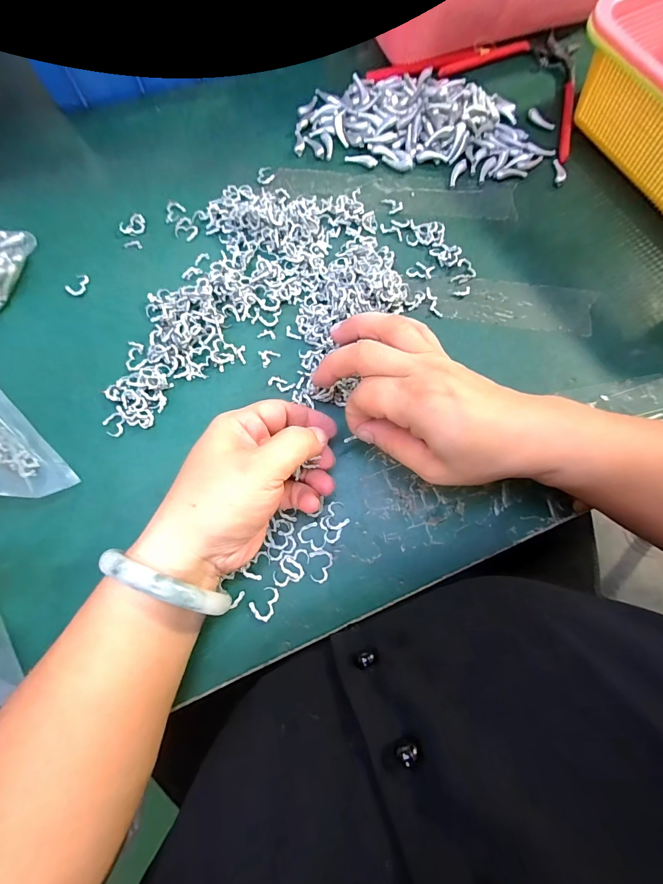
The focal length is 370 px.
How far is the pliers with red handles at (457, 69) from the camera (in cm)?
37.0
